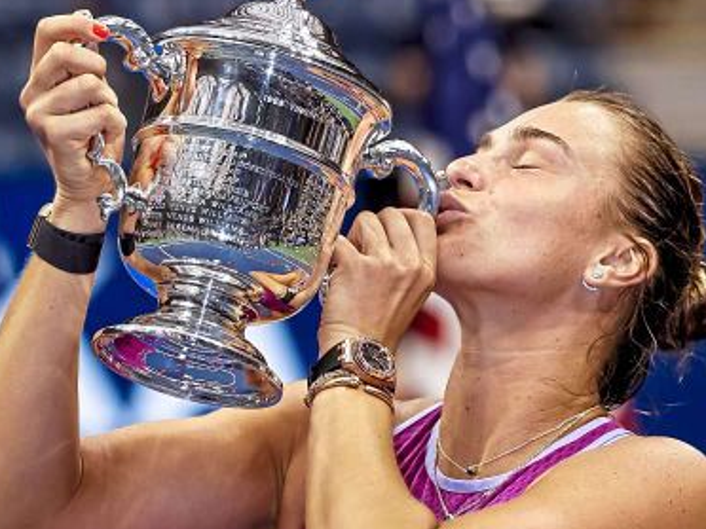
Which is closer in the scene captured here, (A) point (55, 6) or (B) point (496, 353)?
(B) point (496, 353)

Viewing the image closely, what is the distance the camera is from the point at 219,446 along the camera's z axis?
15.5ft

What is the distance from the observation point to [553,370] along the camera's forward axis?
463 centimetres

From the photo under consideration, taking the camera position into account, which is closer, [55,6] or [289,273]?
[289,273]

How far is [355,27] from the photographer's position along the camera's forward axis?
14.2m

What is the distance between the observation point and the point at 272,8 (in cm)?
426

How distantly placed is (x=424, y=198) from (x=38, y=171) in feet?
19.0

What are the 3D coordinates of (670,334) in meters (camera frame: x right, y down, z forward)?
(0.35, 0.08, 4.75)

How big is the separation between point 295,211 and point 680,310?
0.71m

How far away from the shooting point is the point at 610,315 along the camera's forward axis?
4690 mm

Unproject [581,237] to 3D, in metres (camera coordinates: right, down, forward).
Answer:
(0.24, -0.03, 4.57)

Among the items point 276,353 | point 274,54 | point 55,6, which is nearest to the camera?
point 274,54

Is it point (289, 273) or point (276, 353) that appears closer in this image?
point (289, 273)

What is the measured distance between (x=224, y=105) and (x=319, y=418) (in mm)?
324

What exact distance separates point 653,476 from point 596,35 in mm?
10319

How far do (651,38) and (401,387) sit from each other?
7.58 m

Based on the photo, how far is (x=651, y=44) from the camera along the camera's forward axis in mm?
16192

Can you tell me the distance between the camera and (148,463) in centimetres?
464

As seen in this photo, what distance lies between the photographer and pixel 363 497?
402 cm

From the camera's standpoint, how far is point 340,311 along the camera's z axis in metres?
4.29

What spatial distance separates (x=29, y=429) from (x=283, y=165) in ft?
1.38

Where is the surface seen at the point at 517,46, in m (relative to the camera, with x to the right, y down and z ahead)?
(0.46, -0.61, 11.93)

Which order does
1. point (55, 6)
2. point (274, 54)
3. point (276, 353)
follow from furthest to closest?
point (55, 6) > point (276, 353) > point (274, 54)
